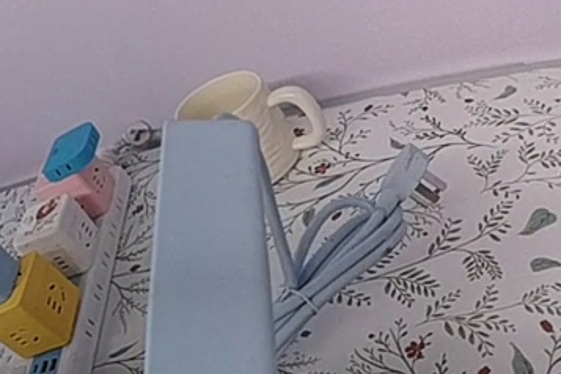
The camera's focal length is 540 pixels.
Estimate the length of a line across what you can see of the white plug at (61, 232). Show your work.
True size ~ 7.3 cm
Edges: (24, 216), (95, 247)
Size in pixels = sqrt((95 - 24)**2 + (247 - 216)**2) = 77 px
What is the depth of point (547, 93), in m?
0.401
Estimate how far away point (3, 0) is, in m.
0.588
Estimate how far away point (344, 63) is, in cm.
53.7
